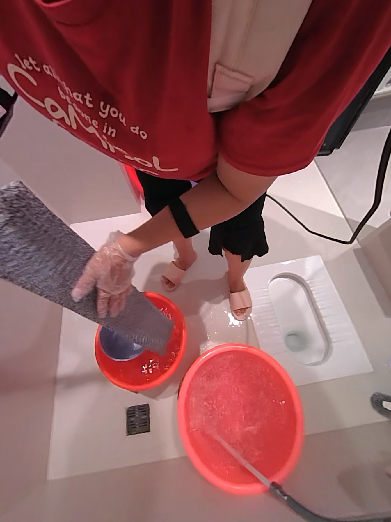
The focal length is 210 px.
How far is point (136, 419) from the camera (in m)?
0.895
